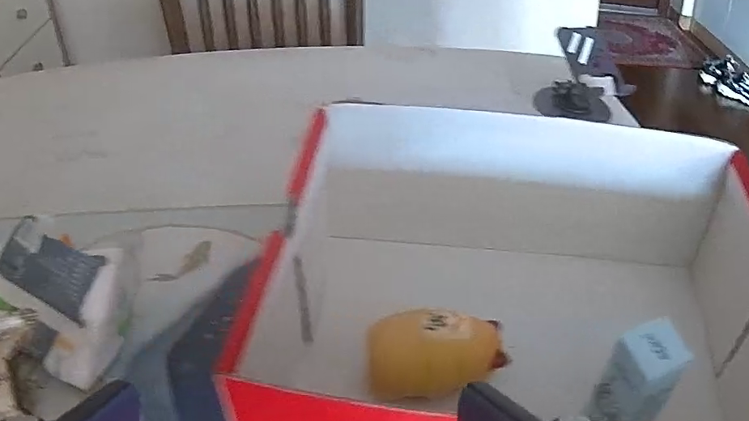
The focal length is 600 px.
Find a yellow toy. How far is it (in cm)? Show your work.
Position in the image: (428, 353)
Opposite edges: (366, 357), (505, 351)
Span in pixels = sqrt((505 - 366)^2 + (357 - 351)^2) = 139 px
Physical span: about 7.7 cm
Depth = focal length * physical span / span in pixels = 600 * 7.7 / 139 = 33.2 cm
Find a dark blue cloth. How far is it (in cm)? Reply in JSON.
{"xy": [193, 369], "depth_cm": 36.5}
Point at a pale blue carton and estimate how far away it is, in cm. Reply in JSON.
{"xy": [643, 369], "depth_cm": 24.9}
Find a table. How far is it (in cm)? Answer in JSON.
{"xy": [72, 118], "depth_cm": 62.3}
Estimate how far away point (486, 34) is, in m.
1.301
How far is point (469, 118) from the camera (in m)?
0.354
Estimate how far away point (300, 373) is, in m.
0.352
